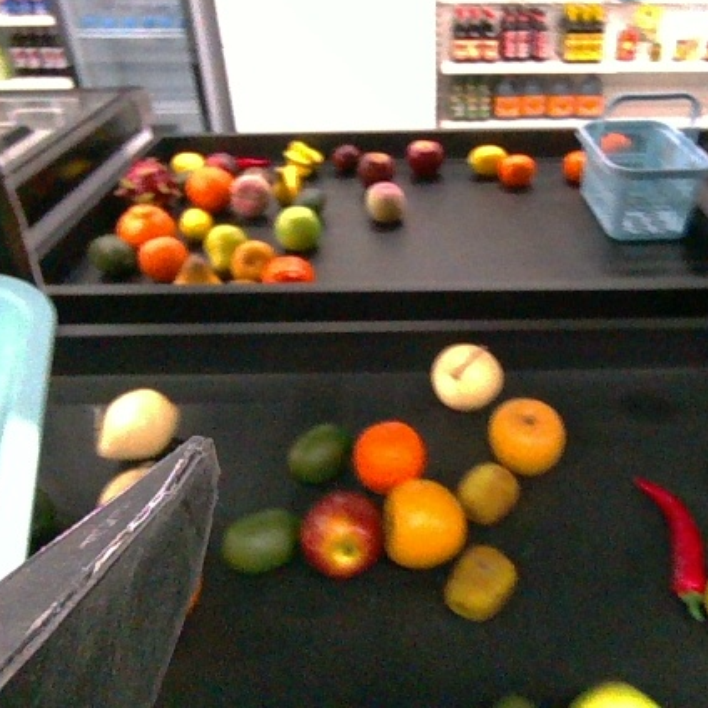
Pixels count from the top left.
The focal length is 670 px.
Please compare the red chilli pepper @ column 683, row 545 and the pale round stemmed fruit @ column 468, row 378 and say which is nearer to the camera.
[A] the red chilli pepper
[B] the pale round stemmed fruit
[A]
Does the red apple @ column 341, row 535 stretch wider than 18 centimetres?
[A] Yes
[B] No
[B]
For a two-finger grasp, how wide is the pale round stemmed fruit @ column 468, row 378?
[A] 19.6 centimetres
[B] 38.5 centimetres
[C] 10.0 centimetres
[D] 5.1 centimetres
[C]
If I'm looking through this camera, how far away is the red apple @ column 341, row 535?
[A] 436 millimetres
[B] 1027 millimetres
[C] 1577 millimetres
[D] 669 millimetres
[D]
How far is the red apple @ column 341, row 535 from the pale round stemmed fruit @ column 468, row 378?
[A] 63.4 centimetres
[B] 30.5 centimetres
[B]
